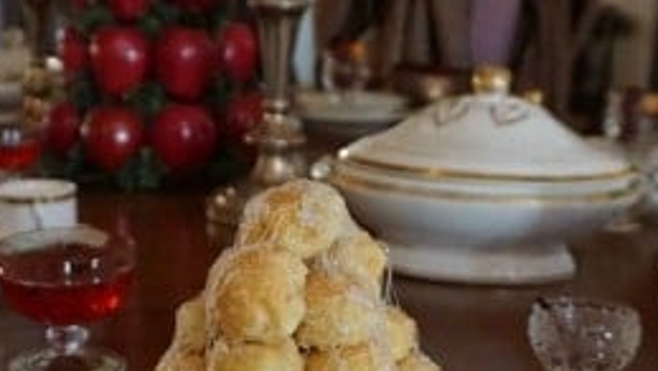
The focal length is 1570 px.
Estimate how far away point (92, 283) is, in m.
1.01
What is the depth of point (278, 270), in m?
0.76
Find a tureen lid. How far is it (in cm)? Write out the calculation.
Location: (483, 141)
Endpoints: (344, 148), (626, 163)
Size in pixels = √((626 − 344)² + (163 − 148)²) = 282 px
Real size ≈ 22.1 cm
Distance = focal length × real size / size in pixels = 1570 × 22.1 / 282 = 123.0 cm
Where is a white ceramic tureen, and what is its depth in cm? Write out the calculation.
Location: (483, 189)
Endpoints: (331, 181), (638, 194)
Size in pixels = √((638 − 331)² + (194 − 181)²) = 307 px
Real size ≈ 23.9 cm
Distance = focal length × real size / size in pixels = 1570 × 23.9 / 307 = 122.2 cm
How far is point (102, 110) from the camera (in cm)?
155.1
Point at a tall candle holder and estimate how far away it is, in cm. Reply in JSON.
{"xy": [275, 69], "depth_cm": 144.8}
